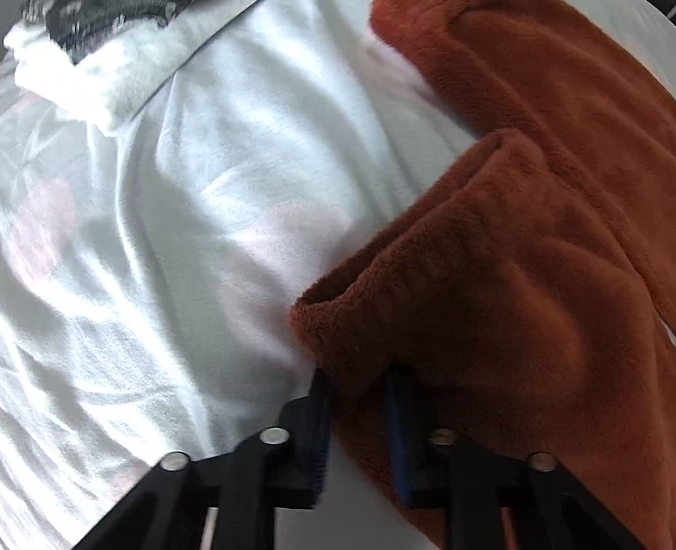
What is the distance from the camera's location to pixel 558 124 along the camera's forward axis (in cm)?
12.3

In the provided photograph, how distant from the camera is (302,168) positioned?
0.432ft

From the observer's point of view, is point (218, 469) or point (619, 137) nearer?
point (218, 469)

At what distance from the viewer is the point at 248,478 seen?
0.201 feet

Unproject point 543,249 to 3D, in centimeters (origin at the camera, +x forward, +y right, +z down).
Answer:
(11.4, 8.3, -1.1)

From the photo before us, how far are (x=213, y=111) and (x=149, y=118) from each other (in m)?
0.042

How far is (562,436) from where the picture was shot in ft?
0.342

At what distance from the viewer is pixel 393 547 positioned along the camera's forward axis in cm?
10.7

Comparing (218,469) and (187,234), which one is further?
(187,234)

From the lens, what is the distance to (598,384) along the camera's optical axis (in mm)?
105

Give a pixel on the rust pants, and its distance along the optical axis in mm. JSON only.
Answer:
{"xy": [546, 299], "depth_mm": 111}

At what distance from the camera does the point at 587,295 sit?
4.36 inches

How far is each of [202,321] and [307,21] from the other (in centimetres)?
16.6

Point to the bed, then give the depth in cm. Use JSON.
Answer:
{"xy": [153, 224], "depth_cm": 13.4}

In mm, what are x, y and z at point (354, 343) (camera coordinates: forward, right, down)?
(103, 5, 22)

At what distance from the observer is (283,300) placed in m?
0.123

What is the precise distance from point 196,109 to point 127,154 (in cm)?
4.4

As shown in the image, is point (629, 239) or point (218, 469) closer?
point (218, 469)

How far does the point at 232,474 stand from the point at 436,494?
0.158 ft
